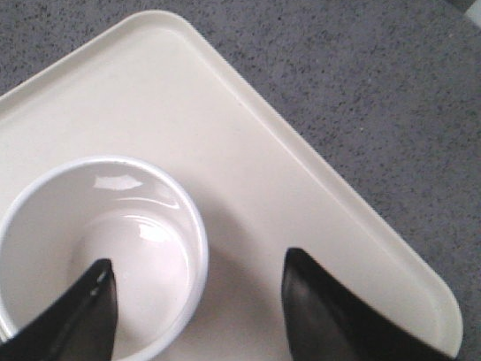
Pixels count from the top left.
How far is the cream rectangular plate at [148, 93] beyond where the jaws currently end, along the gripper axis? Answer: Still 220 mm.
Quick one: lateral offset from the jaws to the cream rectangular plate at [148, 93]? Answer: Best guess: 39 mm left.
Find the gripper-frame vertical offset from the pointing axis to the cream rectangular plate at [148, 93]. Answer: Moving 10 mm up aligns it.
